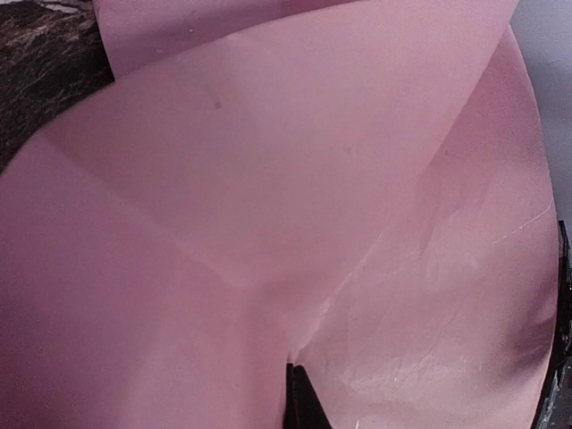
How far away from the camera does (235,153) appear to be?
0.108 meters

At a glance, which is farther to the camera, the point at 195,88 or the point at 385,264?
the point at 385,264

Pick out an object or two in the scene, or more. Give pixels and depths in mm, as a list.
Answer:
- marble table (36, 54): 77 mm

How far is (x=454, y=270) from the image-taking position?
12.6cm

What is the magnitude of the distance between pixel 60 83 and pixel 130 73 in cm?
2.8

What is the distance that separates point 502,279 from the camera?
0.418 ft

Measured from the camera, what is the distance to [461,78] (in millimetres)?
124

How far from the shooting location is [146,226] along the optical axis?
9.9cm

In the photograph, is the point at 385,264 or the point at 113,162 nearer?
the point at 113,162

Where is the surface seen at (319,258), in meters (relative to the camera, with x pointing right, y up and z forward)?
(0.016, -0.017, 0.119)

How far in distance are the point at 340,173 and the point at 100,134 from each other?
0.092 meters

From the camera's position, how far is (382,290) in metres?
0.122

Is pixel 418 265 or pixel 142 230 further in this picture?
pixel 418 265

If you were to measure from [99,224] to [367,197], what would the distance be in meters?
0.101

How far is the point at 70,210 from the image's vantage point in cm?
8.3

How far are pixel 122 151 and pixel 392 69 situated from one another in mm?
113

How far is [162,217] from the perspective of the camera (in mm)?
102

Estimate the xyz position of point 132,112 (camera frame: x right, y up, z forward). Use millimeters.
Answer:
(-53, 38, 99)
